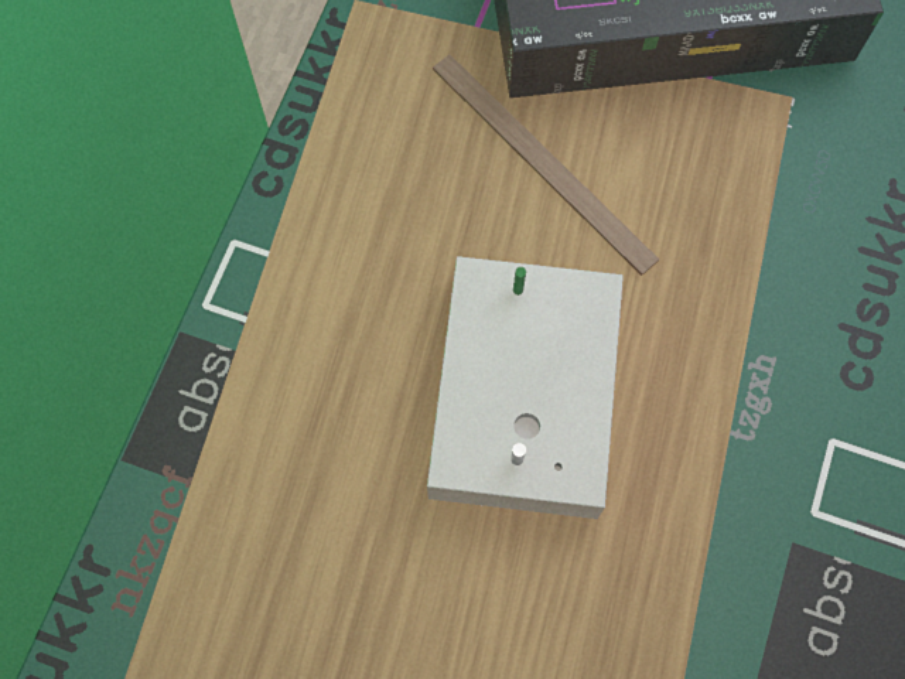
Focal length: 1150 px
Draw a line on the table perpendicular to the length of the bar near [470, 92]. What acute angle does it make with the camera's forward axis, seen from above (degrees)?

49

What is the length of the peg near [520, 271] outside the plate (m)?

0.027

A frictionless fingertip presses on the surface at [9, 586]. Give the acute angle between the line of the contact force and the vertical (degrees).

90

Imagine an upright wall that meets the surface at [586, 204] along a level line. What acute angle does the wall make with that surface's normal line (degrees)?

1

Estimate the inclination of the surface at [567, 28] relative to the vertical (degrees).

90

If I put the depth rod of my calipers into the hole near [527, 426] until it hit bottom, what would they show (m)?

0.008

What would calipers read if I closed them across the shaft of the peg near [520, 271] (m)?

0.006

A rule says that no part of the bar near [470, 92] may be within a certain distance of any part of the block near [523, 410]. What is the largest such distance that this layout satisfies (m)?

0.020

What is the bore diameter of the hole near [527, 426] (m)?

0.014

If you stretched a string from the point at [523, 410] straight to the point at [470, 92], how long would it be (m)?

0.213

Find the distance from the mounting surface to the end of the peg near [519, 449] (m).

0.021

